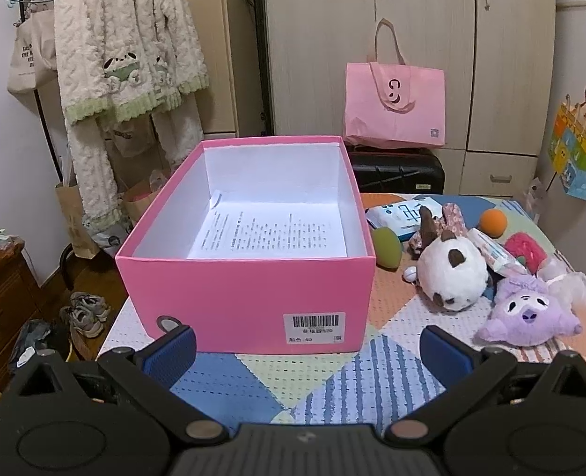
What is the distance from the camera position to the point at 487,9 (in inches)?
33.24

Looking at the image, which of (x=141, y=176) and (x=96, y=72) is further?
(x=141, y=176)

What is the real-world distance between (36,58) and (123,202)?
0.66 metres

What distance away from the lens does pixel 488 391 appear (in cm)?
6.6

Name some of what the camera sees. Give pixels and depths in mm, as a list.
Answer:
- open pink cardboard shoebox [249,300]: 262 mm
- patchwork-covered table [254,379]: 281 mm
- printed paper sheet [268,234]: 465 mm
- barcode label [315,328]: 277 mm

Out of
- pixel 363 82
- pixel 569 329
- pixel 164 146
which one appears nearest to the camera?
pixel 569 329

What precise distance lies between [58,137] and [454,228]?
152.4cm

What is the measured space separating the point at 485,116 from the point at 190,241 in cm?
112.2

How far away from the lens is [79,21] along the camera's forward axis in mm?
628

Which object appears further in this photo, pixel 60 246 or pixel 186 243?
pixel 60 246

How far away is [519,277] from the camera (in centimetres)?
32.0

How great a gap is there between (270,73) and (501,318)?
103.7cm

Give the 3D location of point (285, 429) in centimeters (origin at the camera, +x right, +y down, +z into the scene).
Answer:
(-0.2, 3.6, 5.9)

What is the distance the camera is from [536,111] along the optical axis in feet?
3.33

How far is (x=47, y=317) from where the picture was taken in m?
0.91

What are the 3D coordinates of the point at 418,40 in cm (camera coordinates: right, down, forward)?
(40.0, -64.5, 95.0)

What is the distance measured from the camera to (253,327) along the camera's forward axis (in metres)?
0.28

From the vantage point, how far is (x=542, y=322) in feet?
0.85
